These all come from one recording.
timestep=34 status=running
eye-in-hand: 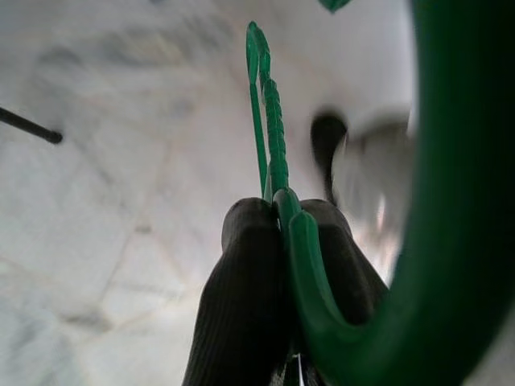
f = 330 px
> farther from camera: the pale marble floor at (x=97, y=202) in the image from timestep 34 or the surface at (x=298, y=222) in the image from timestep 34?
The pale marble floor at (x=97, y=202) in the image from timestep 34 is the more distant one.
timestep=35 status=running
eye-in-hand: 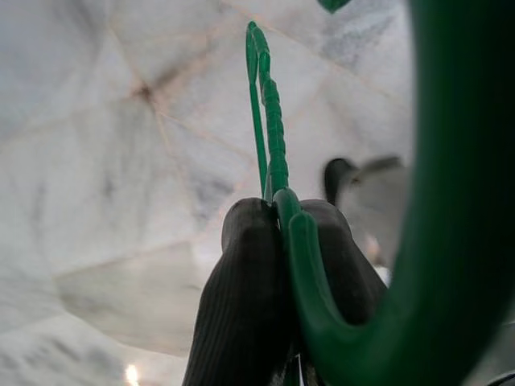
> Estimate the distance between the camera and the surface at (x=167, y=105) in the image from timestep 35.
Estimated at 630 millimeters.
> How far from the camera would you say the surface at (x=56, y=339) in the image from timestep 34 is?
Roughly 700 millimeters.
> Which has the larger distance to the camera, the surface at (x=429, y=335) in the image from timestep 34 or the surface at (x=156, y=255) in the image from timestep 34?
The surface at (x=156, y=255) in the image from timestep 34, by depth.
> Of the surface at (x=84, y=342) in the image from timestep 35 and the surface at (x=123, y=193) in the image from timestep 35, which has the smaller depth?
The surface at (x=123, y=193) in the image from timestep 35 sits closer.
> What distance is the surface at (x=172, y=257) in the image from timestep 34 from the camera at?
About 654 millimeters from the camera.
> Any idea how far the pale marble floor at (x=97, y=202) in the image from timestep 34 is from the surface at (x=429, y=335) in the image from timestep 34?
The distance is about 693 millimeters.
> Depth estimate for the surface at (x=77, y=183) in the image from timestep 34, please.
The depth is 656 millimeters.
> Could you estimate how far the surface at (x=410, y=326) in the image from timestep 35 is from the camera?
I'd say 66 millimeters.
